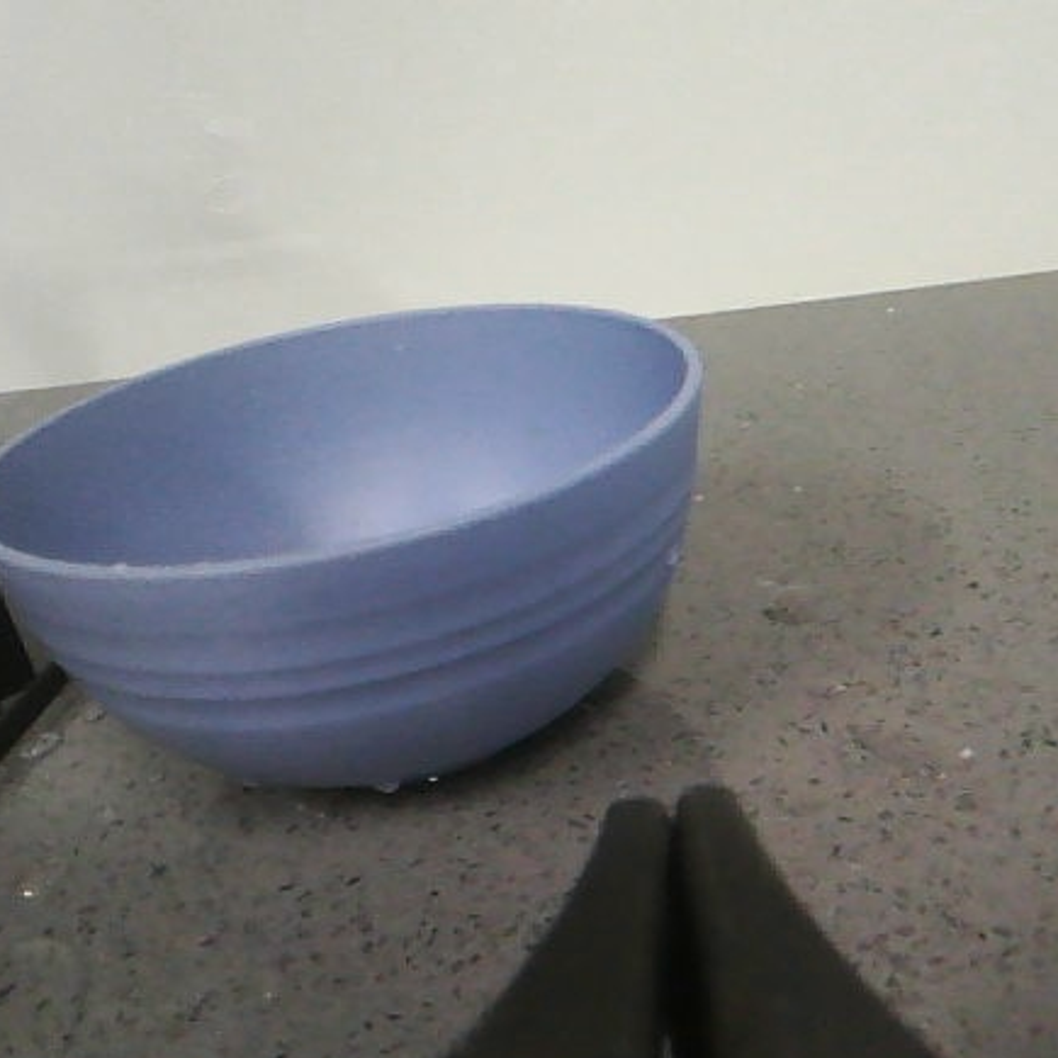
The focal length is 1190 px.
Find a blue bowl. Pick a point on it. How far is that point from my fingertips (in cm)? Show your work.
Where the fingertips would meet: pixel (687, 881), depth ≈ 11.7 cm
Blue bowl: pixel (339, 553), depth ≈ 18.9 cm
Ahead = object depth − fingertip depth = 18.9 − 11.7 = 7.2 cm
Right of the fingertips ≈ -5.5 cm
Down from the fingertips ≈ -3.3 cm
Distance = √(ahead² + right² + down²) = √(7.2² + (-5.5)² + (-3.3)²) = 9.6 cm
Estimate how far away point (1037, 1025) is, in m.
0.18
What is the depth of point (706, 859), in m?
0.10
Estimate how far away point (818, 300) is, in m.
0.54
